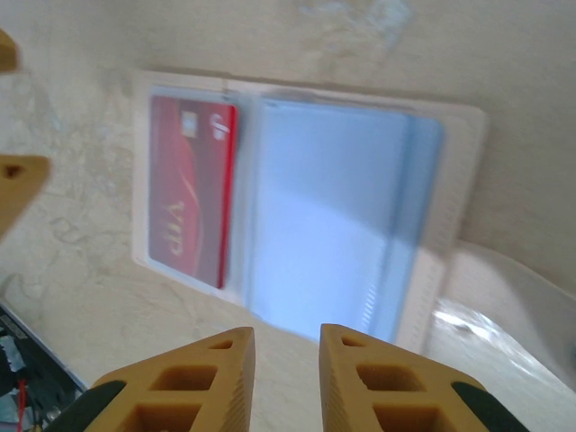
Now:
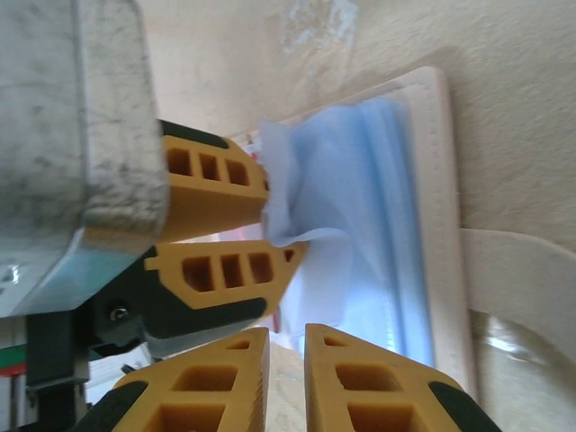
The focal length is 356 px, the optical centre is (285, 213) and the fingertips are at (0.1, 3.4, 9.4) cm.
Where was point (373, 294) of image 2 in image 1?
[359, 279]
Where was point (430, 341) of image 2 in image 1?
[401, 319]
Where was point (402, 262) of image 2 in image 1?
[398, 256]
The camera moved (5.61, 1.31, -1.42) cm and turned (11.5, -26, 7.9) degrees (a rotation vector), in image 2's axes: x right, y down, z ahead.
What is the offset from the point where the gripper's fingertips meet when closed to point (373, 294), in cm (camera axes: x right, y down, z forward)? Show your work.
In image 1: (359, 279)
Lens distortion: small
With the camera's turn undone = (359, 279) rotated by (-11.5, 26, -7.9) degrees = (593, 357)
Disparity in x = 593 - 373 = 220 px
Pixels from centre = 593 - 285 = 308 px
Depth = (focal length * move right - pixels from centre * move ahead) / disparity = (356 * 5.61 - 308 * (-1.42)) / 220 = (1997.16 - (-437.36)) / 220 = 2434.52 / 220 = 11.1 cm
Right of the camera = (x - centre x) * depth / focal length = (373 - 285) * 11.1 / 356 = 2.7 cm
Down from the camera = (y - centre y) * depth / focal length = (294 - 213) * 11.1 / 356 = 2.5 cm
From the fingertips = (right, down, depth) - fingertips = (2.7, 2.5, 11.1) - (0.1, 3.4, 9.4) = (2.6, -0.9, 1.7) cm
If I closed now, would that point be between the fingertips? no
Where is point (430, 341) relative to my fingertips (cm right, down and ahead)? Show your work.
In image 1: (401, 319)
Lens distortion: small
With the camera's turn undone = (401, 319) rotated by (-11.5, 26, -7.9) degrees = (687, 420)
Disparity in x = 687 - 430 = 257 px
Pixels from centre = 687 - 285 = 402 px
Depth = (focal length * move right - pixels from centre * move ahead) / disparity = (356 * 5.61 - 402 * (-1.42)) / 257 = (1997.16 - (-570.84)) / 257 = 2568 / 257 = 10.0 cm
Right of the camera = (x - centre x) * depth / focal length = (430 - 285) * 10.0 / 356 = 4.1 cm
Down from the camera = (y - centre y) * depth / focal length = (341 - 213) * 10.0 / 356 = 3.6 cm
From the fingertips = (right, down, depth) - fingertips = (4.1, 3.6, 10.0) - (0.1, 3.4, 9.4) = (4.0, 0.2, 0.6) cm
If I closed now, would that point be between the fingertips? maybe
